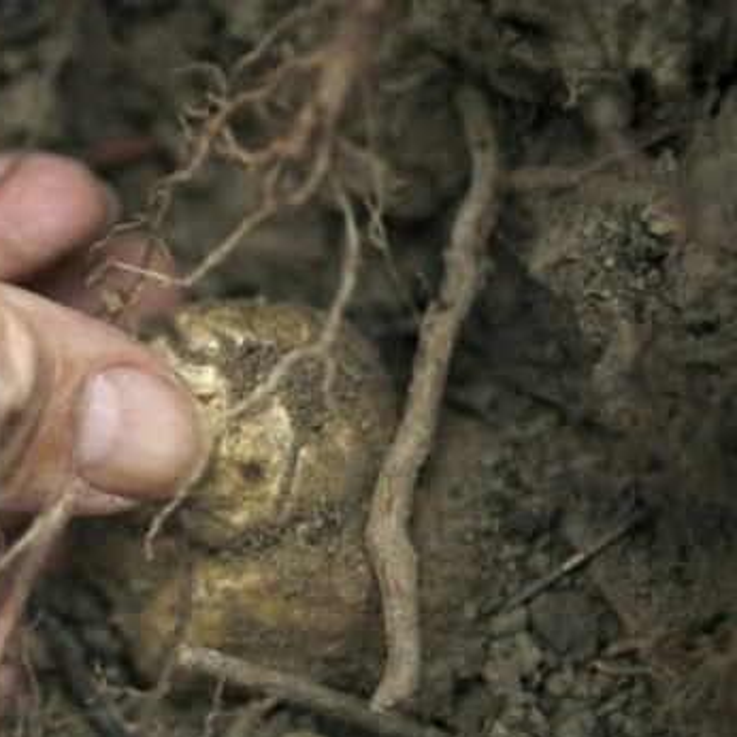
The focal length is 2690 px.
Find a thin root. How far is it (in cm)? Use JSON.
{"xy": [427, 403], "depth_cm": 32.4}
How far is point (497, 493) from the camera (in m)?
0.331
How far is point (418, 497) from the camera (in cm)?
32.7
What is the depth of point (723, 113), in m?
0.317
